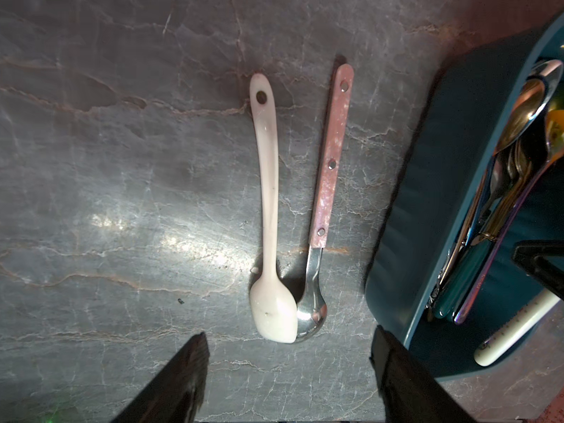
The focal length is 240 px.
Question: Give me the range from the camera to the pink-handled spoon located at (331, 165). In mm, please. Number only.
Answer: 159

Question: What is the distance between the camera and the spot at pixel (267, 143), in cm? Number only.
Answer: 14.9

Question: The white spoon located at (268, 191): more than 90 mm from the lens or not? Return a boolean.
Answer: true

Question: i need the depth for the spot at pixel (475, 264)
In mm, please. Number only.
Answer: 211

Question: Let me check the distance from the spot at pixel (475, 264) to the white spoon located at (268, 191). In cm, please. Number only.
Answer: 20.2

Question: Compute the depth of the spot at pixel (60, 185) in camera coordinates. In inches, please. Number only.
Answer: 5.2

